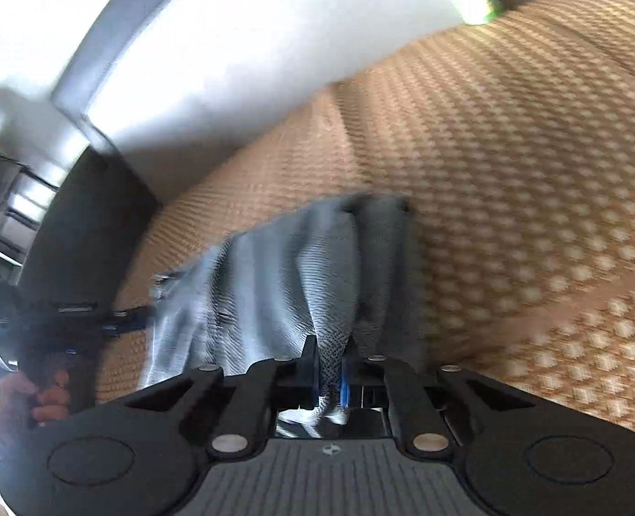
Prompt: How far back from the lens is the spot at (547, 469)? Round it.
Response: 0.04 m

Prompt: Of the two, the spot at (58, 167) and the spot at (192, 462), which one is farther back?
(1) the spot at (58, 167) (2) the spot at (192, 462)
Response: 1

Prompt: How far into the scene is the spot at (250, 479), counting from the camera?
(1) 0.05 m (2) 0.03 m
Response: 1

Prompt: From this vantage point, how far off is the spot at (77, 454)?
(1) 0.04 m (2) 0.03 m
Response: 1

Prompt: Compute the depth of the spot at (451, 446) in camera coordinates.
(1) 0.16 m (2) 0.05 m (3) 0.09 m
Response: 2

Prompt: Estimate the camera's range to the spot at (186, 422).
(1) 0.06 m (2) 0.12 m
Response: 1

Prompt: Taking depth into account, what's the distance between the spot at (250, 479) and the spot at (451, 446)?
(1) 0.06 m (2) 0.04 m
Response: 2

